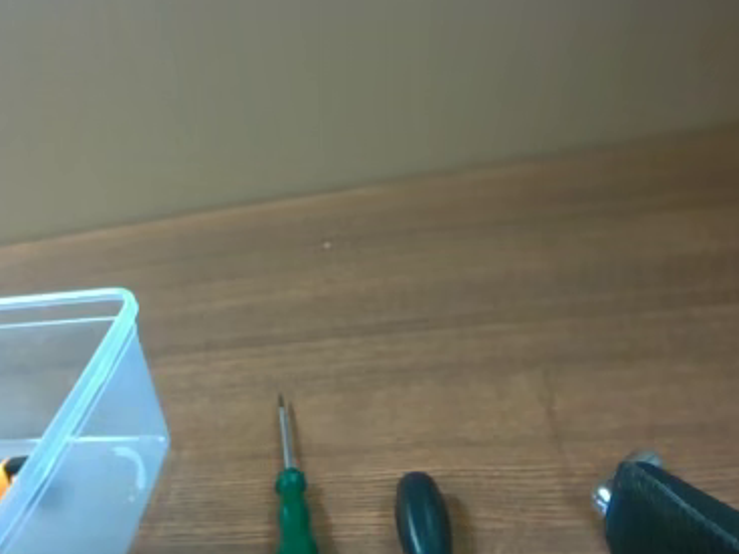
**how far up or down should you move the gripper, in its own frame, to line up on the black-handled screwdriver at (417,506)? (in cm) Positive means up.**
-14.8

**Starting from the current fingertip position, how should the arm move in the gripper frame to reach the green screwdriver at (297,548)? (in cm) Positive means left and up and forward.**
(+0.0, -16.3, +13.2)

**How far must the jaws travel forward to reach the level of the black-handled screwdriver at (417,506)? (in cm)**
14.1

